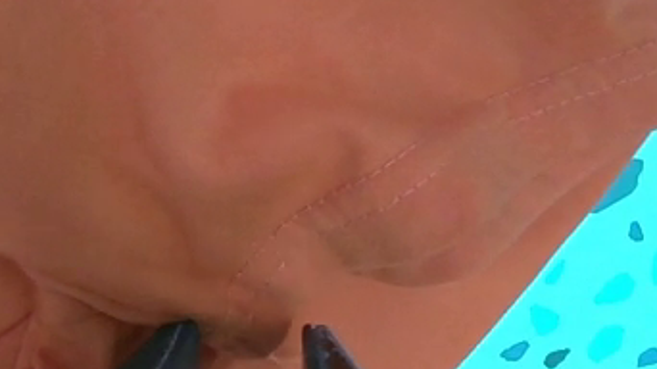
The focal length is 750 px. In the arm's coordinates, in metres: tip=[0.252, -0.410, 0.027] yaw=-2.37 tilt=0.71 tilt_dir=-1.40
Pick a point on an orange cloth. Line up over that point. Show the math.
Orange cloth: at (70, 47)
Where the gripper would land: (245, 333)
Offset right in the image ≈ -0.030 m
Offset up in the image ≈ 0.056 m
Image right, in the arm's axes = (cos(yaw), sin(yaw)) = (cos(-2.37), sin(-2.37)) = (-0.717, -0.697)
Image up, in the arm's axes = (-sin(yaw), cos(yaw)) = (0.697, -0.717)
Move = offset right × image right + offset up × image up = -0.030 × (-0.717, -0.697) + 0.056 × (0.697, -0.717) = (0.061, -0.019) m
New position = tip + move = (0.252, -0.410) + (0.061, -0.019) = (0.313, -0.429) m
Length of the move = √(0.061² + (-0.019)²) = 0.064 m
Lined up before the move (within 0.02 m)? 0.064 ≥ 0.02, so no
